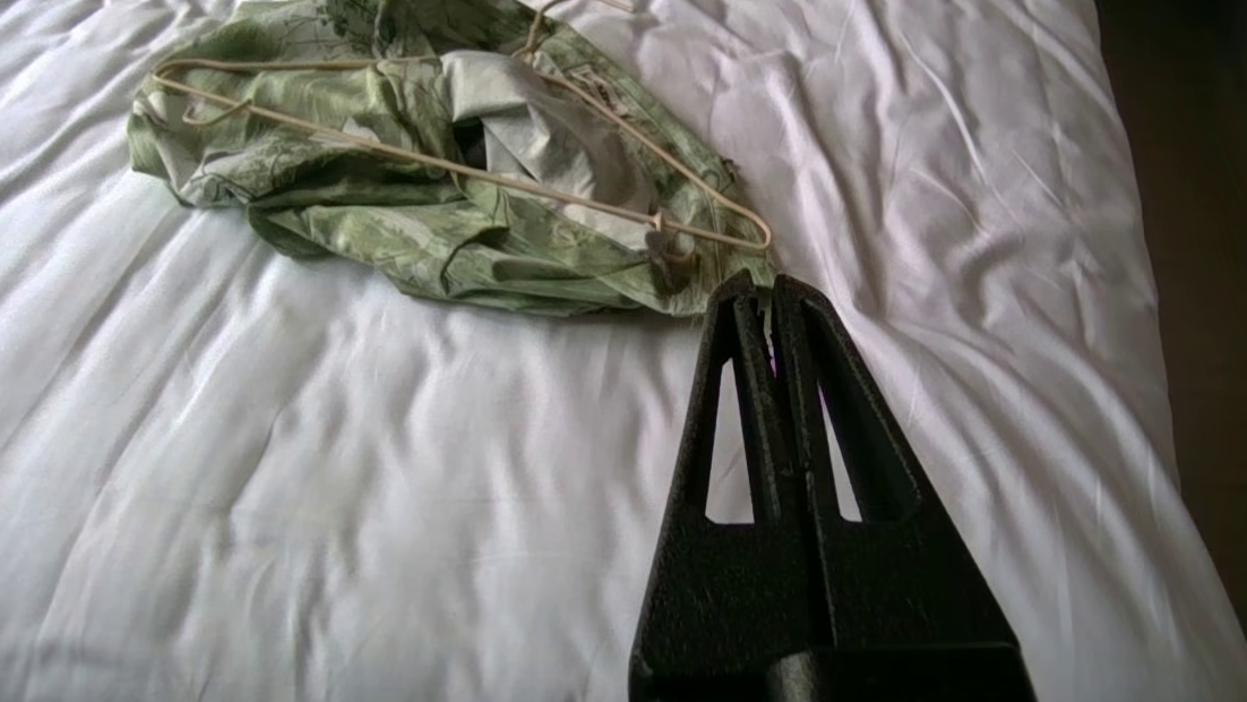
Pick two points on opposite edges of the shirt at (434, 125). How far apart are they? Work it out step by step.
Real size: about 39.4 cm
Opposite edges: (164, 56), (752, 208)
Size in pixels = sqrt((752 - 164)^2 + (208 - 56)^2) = 607 px
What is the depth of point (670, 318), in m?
0.434
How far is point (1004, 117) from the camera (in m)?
0.548
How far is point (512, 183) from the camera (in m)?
0.445
